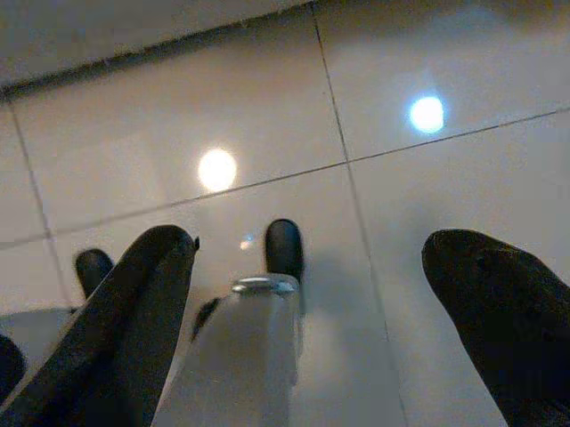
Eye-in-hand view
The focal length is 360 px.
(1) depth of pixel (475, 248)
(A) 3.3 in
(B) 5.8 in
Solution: A
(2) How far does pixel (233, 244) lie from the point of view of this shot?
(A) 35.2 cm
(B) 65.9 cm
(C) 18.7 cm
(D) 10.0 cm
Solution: B
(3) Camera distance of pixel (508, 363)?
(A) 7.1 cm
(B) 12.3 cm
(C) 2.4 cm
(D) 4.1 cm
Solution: A
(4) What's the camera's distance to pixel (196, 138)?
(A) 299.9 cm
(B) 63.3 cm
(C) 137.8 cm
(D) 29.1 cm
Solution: B
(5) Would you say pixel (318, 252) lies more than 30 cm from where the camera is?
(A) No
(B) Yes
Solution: B
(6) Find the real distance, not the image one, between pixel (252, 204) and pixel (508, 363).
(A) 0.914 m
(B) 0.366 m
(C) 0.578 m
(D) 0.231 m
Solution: C
